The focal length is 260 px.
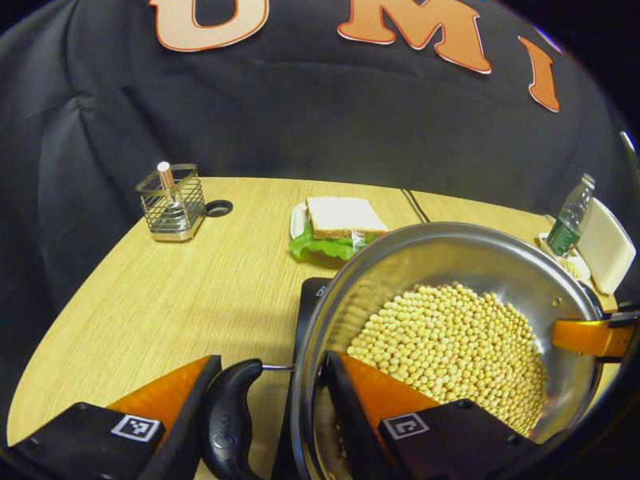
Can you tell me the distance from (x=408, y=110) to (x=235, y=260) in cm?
50.7

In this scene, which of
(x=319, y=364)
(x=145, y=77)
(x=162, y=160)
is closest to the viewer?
(x=319, y=364)

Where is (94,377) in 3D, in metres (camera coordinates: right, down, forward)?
(-0.232, 0.173, 0.154)

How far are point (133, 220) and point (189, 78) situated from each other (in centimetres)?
51.1

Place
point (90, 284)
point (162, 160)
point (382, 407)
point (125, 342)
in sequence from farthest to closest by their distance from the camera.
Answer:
point (162, 160) > point (90, 284) > point (125, 342) > point (382, 407)

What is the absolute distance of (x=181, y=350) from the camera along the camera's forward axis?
216mm

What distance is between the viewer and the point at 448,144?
1.725ft

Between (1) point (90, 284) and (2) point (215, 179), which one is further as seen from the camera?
(2) point (215, 179)

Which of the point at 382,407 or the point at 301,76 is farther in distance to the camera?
the point at 301,76

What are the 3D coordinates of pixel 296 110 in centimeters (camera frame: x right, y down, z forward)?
(-3.7, -32.9, 50.5)

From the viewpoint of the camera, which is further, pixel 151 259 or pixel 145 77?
pixel 145 77

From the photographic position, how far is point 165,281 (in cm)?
29.2

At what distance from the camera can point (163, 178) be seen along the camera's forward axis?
26.9 cm

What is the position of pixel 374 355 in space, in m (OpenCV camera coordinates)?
(0.045, 0.096, 0.172)

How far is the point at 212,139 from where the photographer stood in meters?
0.56

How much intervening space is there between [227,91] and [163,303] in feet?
1.72

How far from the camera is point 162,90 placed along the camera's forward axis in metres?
0.44

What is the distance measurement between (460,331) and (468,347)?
0.065 ft

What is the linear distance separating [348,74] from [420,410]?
59.6 cm

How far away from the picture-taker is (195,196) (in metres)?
0.39

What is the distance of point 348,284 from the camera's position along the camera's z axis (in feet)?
0.51

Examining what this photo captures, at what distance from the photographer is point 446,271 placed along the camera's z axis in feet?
0.74

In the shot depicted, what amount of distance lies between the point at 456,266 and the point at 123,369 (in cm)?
36.2
